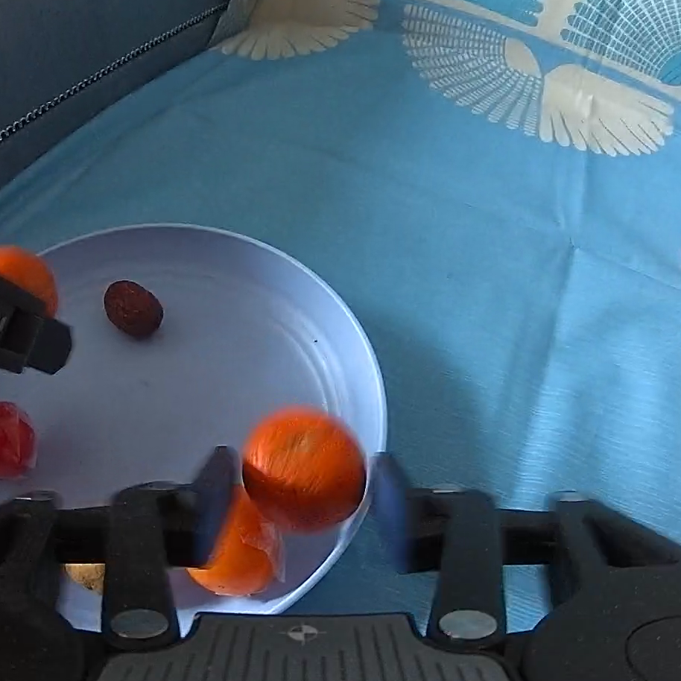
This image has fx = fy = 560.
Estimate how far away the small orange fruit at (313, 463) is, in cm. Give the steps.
Actual span ≈ 2.9 cm
Edge pixels: (254, 502), (353, 438)
Span in pixels = sqrt((353 - 254)^2 + (502 - 438)^2) = 118 px
Distance = focal length * actual span / span in pixels = 560 * 2.9 / 118 = 13.8 cm
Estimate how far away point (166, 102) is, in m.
0.396
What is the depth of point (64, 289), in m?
0.254
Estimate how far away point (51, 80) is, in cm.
32.7
